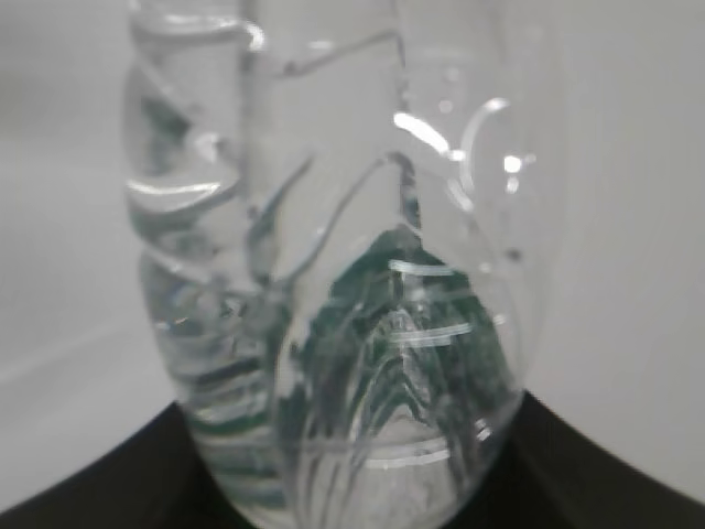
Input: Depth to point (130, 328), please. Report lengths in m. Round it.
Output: 0.26
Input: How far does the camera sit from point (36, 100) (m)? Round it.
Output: 0.21
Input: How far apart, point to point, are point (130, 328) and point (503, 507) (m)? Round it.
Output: 0.23
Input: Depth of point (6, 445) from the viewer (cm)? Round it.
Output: 21
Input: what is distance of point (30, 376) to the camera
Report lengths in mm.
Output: 214
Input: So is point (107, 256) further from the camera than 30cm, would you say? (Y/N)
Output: N
